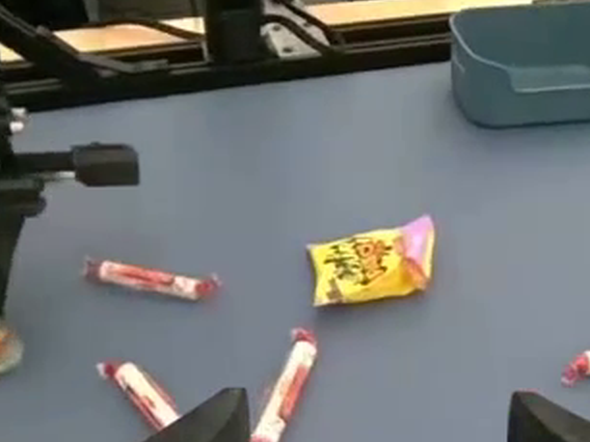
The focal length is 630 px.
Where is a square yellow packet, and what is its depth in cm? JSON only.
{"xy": [371, 265], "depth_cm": 35.7}
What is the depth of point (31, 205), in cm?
31.1
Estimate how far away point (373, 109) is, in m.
0.52
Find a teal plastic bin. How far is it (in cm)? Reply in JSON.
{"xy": [550, 60], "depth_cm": 55.5}
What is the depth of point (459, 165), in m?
0.46
